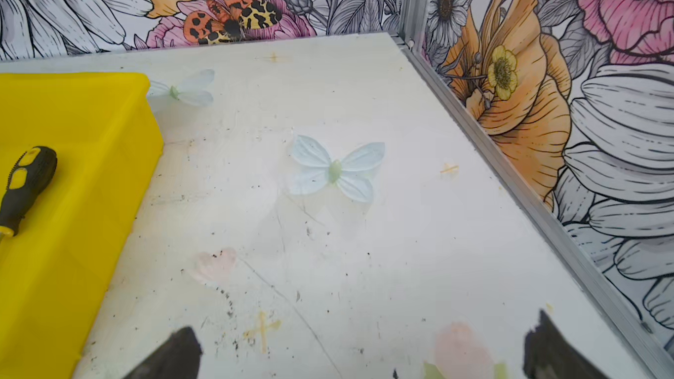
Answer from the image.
In the pointing direction, the distance still to close between the jaws and the bin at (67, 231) is 9.2 centimeters.
Moving straight along its axis, the tool tip reaches the level of the screwdriver after 14.4 centimeters.
The sideways correction needed to align the end effector with the screwdriver is 27.5 centimeters left.
Horizontally, the bin is offset from the gripper to the left.
